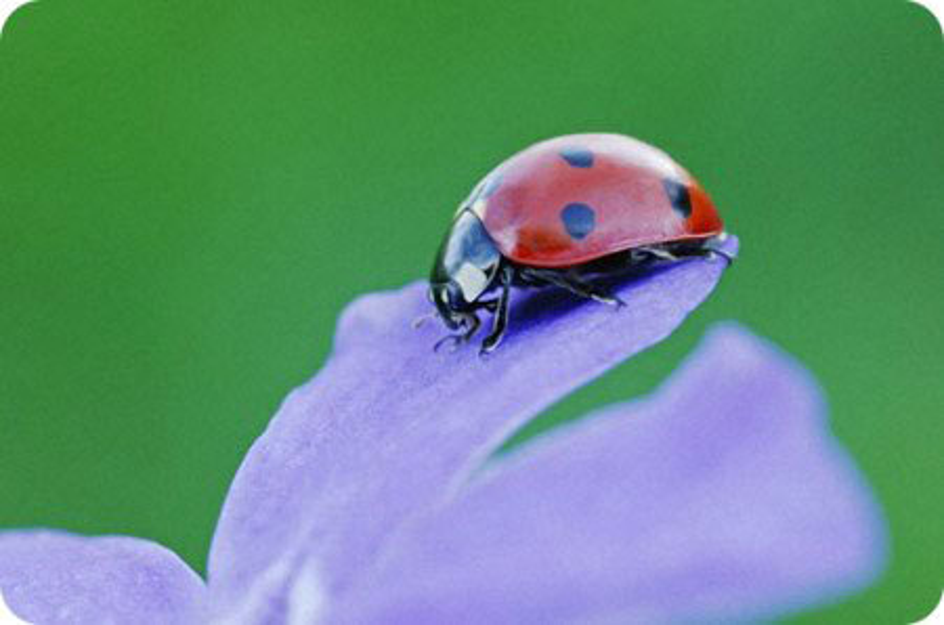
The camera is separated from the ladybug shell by 0.07 metres.
